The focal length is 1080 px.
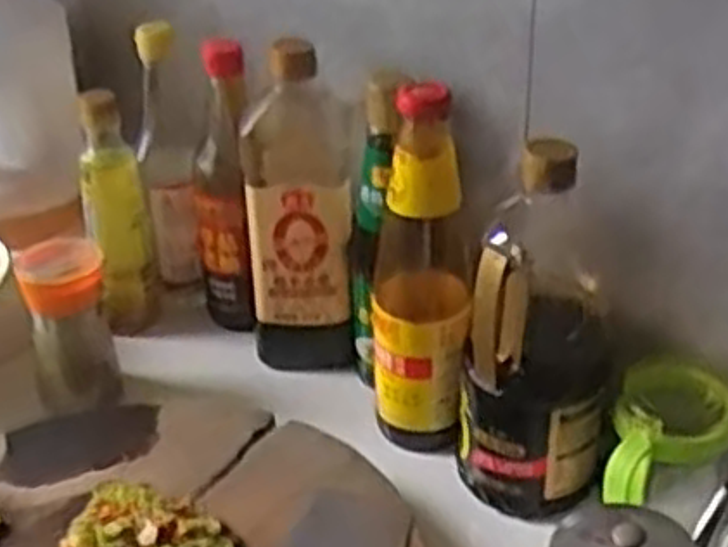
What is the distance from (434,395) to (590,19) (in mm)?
287

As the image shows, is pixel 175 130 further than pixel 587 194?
Yes

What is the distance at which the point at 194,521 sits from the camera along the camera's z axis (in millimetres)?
674

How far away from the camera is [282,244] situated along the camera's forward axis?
83.1cm

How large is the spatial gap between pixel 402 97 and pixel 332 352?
0.290 m

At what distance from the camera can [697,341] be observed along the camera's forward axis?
2.398 feet

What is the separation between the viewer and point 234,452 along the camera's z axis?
76.4 cm

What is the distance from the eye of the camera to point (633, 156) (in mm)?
698

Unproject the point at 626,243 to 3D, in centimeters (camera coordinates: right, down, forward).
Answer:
(18.2, -2.1, 73.3)

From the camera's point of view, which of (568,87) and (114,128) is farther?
(114,128)

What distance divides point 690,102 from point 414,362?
263 millimetres

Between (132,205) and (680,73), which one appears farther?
(132,205)

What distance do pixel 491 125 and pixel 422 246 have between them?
0.331 feet

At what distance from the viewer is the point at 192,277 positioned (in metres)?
0.993

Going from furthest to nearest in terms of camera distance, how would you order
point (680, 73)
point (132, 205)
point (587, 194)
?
point (132, 205), point (587, 194), point (680, 73)

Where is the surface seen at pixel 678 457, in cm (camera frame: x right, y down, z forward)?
(20.4, 11.9, 69.1)

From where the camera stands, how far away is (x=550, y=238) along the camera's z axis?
0.753 meters

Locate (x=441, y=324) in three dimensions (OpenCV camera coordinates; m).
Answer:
(0.055, 0.035, 0.753)

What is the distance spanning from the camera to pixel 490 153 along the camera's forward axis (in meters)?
0.781

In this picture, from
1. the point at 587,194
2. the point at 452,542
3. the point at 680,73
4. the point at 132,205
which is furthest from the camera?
the point at 132,205

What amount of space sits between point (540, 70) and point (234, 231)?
0.999ft

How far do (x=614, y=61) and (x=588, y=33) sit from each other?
0.026 m

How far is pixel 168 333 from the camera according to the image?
3.179ft
